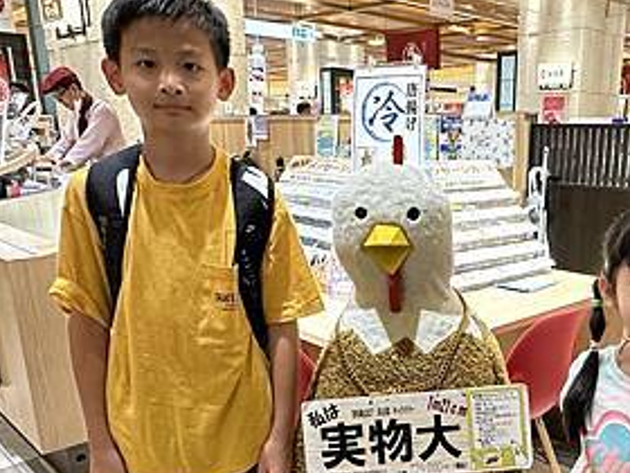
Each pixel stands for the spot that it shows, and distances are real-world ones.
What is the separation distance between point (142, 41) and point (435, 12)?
24.9 ft

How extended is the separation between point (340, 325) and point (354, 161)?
73.5 inches

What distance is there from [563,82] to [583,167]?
663cm

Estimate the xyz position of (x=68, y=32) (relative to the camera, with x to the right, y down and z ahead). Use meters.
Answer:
(-1.74, -1.46, 5.58)

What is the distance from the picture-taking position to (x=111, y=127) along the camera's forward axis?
4595 millimetres

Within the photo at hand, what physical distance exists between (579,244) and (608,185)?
1.26 feet

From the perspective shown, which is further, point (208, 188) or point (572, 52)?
point (572, 52)

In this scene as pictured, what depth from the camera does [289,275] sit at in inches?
52.4

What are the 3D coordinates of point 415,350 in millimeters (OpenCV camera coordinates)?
(182, 207, 1160)

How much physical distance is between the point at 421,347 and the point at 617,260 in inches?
14.8

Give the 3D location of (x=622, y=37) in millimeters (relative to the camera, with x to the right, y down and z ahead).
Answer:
(4744, -3084, 9805)

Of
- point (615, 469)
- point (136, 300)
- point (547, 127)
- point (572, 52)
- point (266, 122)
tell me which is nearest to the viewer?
point (615, 469)

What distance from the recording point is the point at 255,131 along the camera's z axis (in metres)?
6.76

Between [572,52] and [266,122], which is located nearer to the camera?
[266,122]

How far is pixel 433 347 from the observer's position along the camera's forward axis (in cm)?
115

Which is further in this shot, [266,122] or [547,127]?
[266,122]

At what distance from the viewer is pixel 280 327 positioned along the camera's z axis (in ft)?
4.42

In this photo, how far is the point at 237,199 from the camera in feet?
4.34

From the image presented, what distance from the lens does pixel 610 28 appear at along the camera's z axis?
965 cm

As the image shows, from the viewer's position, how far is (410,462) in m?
1.13

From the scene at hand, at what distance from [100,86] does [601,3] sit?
7393 millimetres

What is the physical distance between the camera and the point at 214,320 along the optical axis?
1.29 m

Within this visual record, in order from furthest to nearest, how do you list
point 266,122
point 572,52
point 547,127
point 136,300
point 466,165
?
point 572,52 → point 266,122 → point 547,127 → point 466,165 → point 136,300
